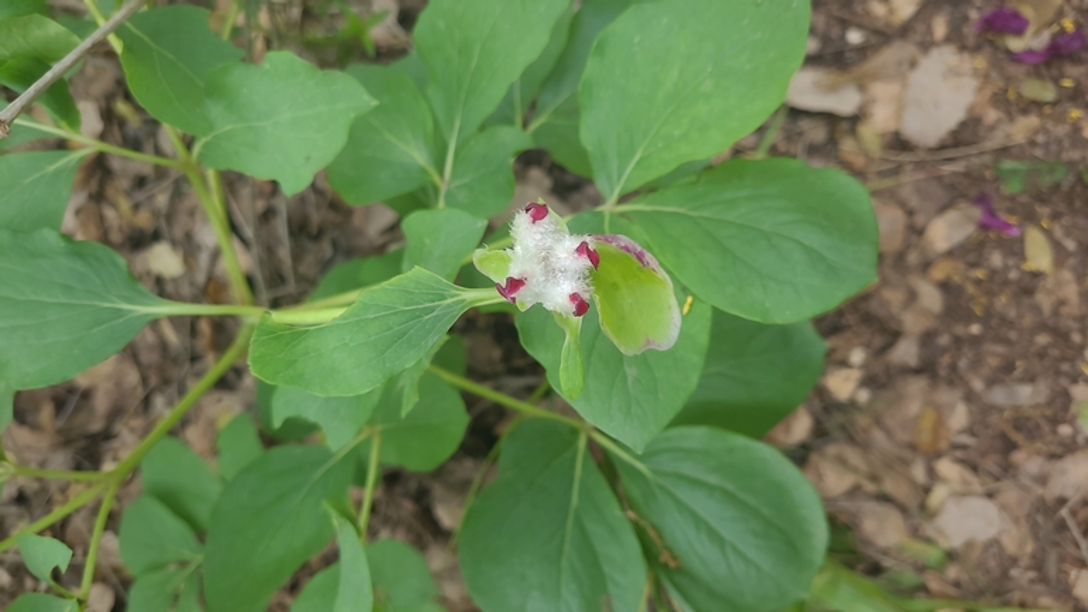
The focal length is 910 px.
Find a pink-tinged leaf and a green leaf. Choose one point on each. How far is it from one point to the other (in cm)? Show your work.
Pink-tinged leaf: at (633, 297), depth ≈ 27.8 cm
Green leaf: at (765, 236), depth ≈ 32.8 cm
Gap in the image plane ≈ 5.7 cm
Depth gap = 32.8 - 27.8 = 5.0 cm
Total distance = √(gap in the image plane² + depth gap²) = √(5.7² + 5.0²) = 7.6 cm
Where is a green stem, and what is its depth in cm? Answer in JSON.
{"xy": [98, 143], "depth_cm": 35.9}
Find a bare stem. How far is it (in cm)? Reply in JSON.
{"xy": [502, 397], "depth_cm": 40.9}
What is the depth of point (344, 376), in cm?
27.8
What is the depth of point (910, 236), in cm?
49.5
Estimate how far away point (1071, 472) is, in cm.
47.5
